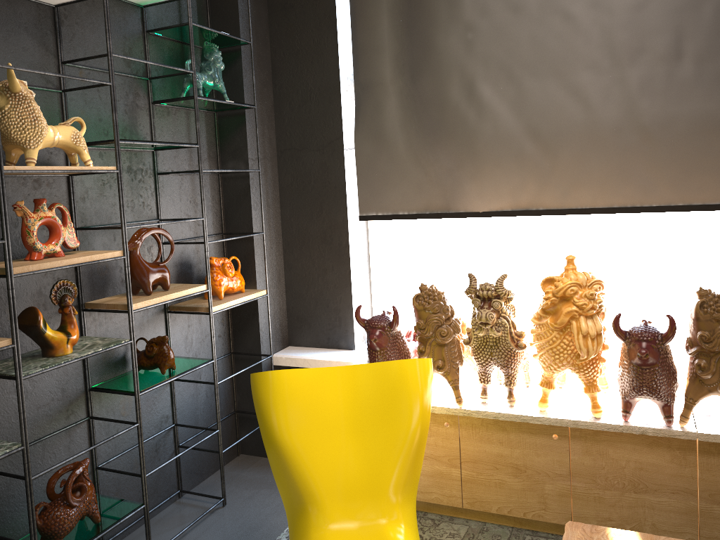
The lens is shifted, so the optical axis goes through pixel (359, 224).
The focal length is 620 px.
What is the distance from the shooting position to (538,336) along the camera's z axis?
2.48 meters

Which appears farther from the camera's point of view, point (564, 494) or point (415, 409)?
point (564, 494)

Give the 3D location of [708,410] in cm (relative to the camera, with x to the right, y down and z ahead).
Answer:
(139, 74, 247)

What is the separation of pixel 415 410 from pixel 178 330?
1.49 meters

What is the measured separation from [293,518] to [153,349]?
3.34 feet

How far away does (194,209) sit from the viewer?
128 inches

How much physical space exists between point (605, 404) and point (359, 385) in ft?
3.71

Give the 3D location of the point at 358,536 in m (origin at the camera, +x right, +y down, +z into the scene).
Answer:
(-0.01, 0.99, 1.98)

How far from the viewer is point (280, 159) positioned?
12.0 feet

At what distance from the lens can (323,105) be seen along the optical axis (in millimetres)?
3502

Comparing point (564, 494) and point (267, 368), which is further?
point (267, 368)

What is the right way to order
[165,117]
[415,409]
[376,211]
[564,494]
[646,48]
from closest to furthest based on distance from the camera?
[415,409] → [564,494] → [646,48] → [165,117] → [376,211]

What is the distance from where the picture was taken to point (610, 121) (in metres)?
2.90

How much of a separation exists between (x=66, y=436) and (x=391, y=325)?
139cm

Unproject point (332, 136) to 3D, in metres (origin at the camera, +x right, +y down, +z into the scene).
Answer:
(-0.15, -0.50, 3.49)

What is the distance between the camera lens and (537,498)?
2.58m

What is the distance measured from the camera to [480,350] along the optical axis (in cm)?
264

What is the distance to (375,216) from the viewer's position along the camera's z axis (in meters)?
3.43

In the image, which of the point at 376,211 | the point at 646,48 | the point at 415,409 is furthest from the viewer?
the point at 376,211

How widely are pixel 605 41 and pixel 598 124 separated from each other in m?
0.38

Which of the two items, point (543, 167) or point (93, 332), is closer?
point (93, 332)

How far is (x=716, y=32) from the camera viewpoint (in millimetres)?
2712

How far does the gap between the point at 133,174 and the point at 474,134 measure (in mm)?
1661
